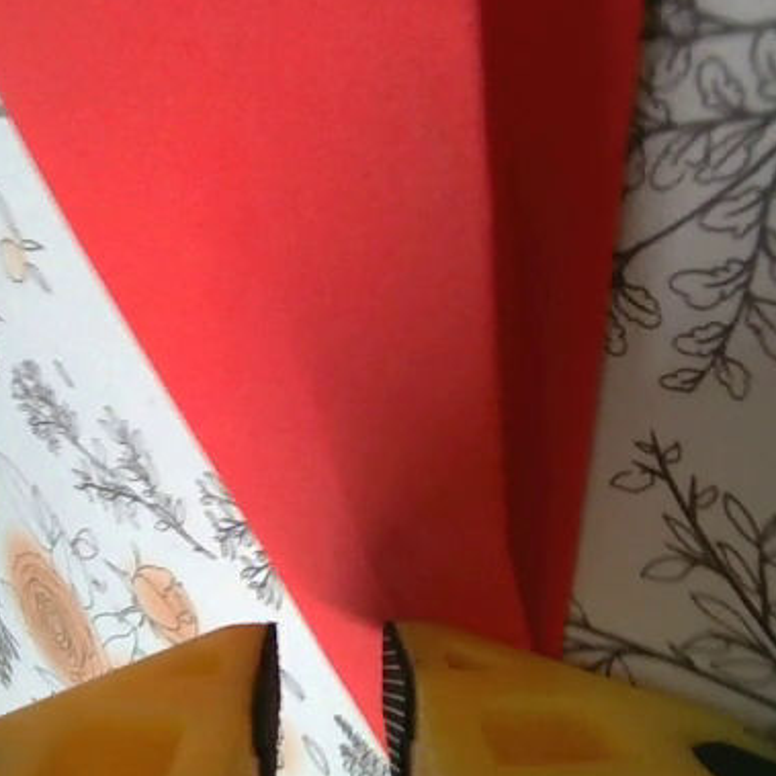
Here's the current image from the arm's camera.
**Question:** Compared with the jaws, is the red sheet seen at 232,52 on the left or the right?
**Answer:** left

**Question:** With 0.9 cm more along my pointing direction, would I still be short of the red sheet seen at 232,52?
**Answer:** yes

